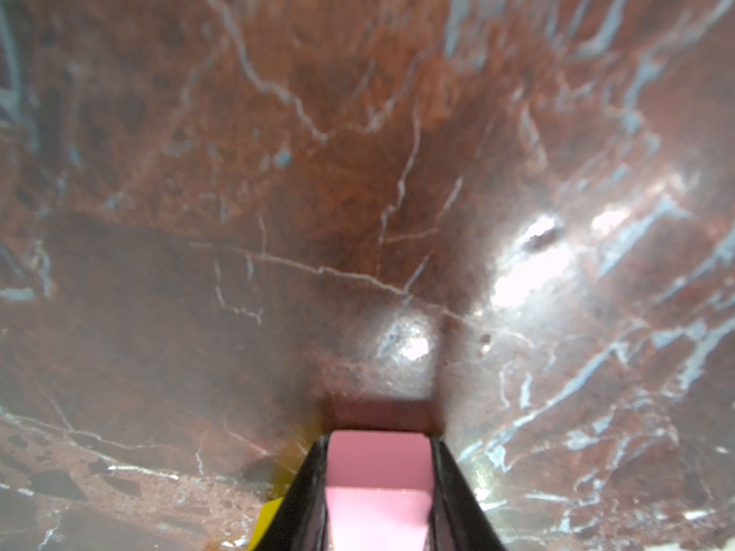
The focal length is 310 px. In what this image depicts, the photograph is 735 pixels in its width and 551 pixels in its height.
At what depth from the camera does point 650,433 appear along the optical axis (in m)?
0.08

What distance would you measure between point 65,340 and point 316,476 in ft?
0.26

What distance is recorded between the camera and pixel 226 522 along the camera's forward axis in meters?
0.15

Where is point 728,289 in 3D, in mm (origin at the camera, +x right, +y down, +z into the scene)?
(72, 3, 59)

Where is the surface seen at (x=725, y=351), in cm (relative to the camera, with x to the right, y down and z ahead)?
(8.1, 1.6, 6.6)

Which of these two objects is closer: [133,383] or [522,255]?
[522,255]

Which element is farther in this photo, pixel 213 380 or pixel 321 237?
pixel 213 380

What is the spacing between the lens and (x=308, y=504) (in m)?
0.07

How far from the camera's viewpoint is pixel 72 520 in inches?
6.75

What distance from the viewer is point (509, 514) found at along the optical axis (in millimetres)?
113

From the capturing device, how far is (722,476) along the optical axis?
0.09 meters

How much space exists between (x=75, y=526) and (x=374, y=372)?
214mm

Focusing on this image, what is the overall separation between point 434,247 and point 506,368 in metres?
0.04

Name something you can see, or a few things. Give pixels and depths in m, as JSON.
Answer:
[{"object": "pink brick", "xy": [378, 476], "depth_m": 0.081}]

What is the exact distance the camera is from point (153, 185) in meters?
0.06

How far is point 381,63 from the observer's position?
4.7cm

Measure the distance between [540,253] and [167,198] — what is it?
0.248ft

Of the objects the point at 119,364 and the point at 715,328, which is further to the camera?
the point at 119,364
